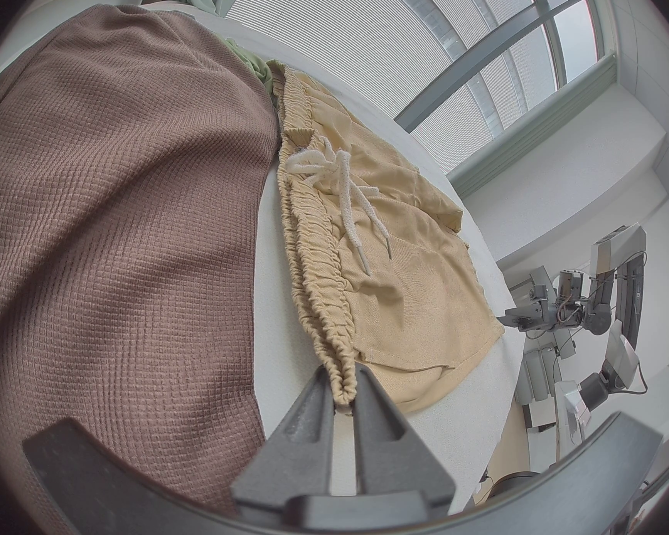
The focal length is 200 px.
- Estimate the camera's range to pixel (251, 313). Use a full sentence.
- The distance between the lens and pixel (251, 313) is 9.2 cm.
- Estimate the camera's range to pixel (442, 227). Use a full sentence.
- The distance between the lens and pixel (442, 227) is 34.5 cm.
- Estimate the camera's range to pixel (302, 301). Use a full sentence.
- The distance between the lens and pixel (302, 301) is 9.5 cm.
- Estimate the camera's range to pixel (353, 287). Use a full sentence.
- The distance between the lens and pixel (353, 287) is 11.9 cm.
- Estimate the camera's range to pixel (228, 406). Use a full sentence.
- The distance between the lens and pixel (228, 406) is 6.3 cm.
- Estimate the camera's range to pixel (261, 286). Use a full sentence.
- The distance between the lens and pixel (261, 286) is 10.6 cm.
